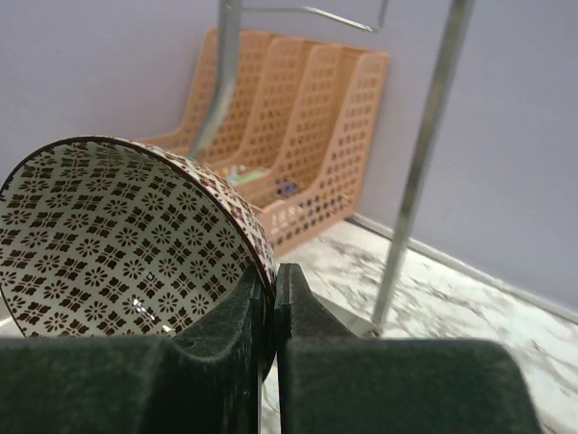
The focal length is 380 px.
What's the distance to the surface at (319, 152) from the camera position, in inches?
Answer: ~27 inches
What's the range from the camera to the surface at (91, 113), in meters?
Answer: ~0.62 meters
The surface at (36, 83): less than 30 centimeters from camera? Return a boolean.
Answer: False
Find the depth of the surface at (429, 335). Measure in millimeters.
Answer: ~444 millimeters
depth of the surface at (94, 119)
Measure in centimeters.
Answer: ~62 centimeters
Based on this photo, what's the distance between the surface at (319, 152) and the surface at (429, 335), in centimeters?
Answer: ~37 centimeters
